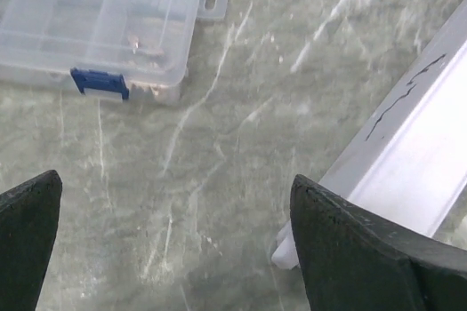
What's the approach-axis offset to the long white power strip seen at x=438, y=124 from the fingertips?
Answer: 0.013 m
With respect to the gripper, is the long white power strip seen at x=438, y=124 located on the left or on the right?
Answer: Right
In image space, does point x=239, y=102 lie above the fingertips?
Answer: Yes
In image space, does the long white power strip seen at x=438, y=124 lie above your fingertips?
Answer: Yes
